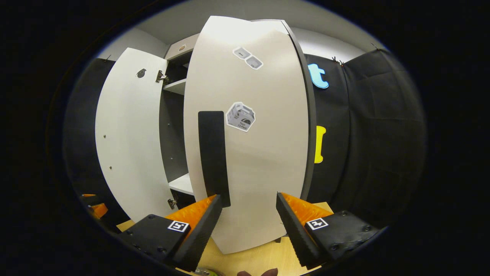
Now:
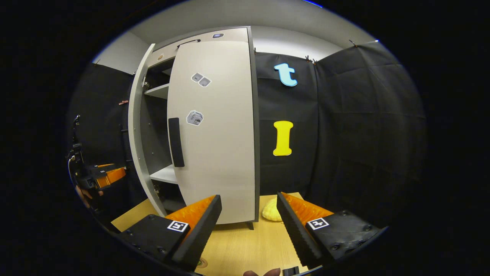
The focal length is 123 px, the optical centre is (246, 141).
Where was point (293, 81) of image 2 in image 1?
[324, 82]
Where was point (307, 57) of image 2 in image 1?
[334, 58]
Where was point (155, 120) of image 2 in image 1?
[175, 121]
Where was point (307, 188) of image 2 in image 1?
[331, 197]
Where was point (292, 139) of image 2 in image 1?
[324, 146]
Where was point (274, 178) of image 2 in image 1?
hidden
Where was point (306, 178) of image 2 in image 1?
[333, 187]
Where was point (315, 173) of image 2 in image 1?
[343, 183]
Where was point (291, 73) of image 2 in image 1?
[321, 75]
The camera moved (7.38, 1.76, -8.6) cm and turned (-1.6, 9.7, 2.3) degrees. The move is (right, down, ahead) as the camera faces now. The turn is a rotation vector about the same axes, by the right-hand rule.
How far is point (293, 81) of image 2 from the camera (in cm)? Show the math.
Match in image 1: (324, 82)
Lens distortion: too large to triangulate
Depth by eye: about 99.6 cm
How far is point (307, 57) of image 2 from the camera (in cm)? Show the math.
Match in image 1: (334, 58)
Lens distortion: too large to triangulate
Depth by eye: about 100.9 cm
